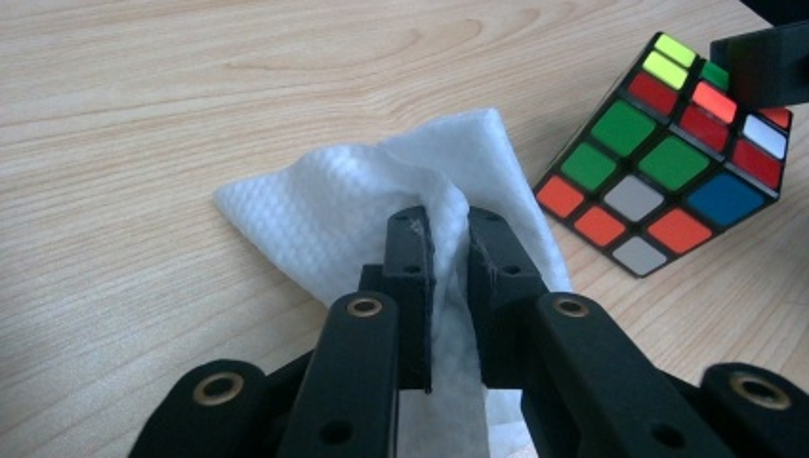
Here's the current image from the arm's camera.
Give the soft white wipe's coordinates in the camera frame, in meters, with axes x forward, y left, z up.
(0.104, 0.024, 0.005)
